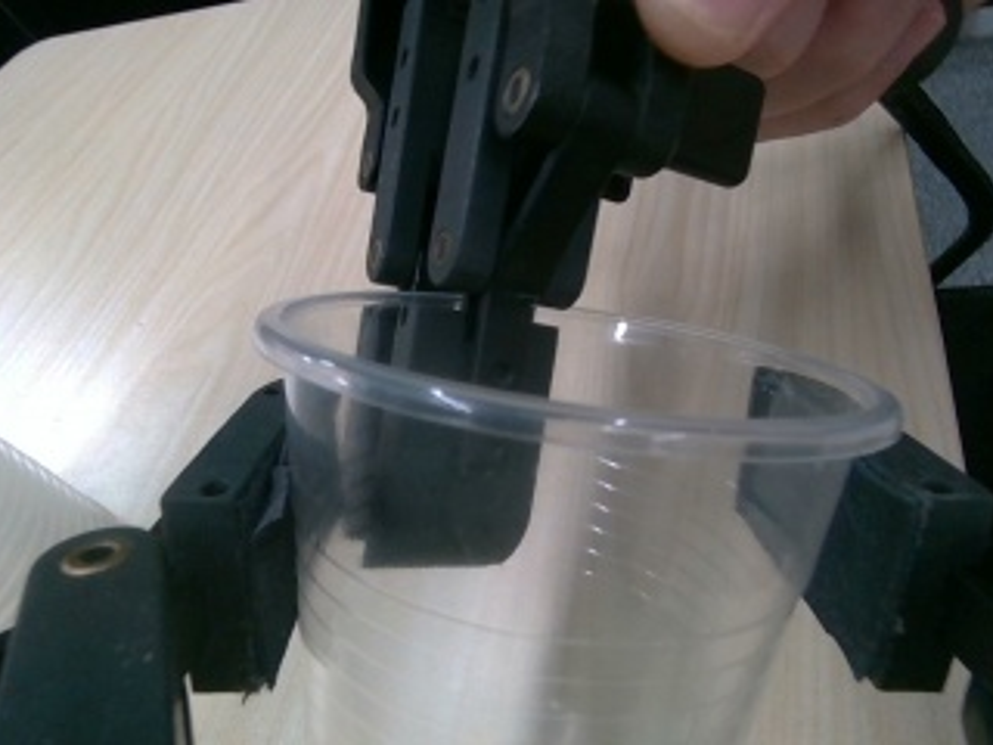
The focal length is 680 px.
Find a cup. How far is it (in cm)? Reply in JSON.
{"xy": [569, 473], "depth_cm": 5.9}
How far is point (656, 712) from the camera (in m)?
0.068
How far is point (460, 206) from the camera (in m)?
0.112
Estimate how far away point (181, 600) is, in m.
0.070
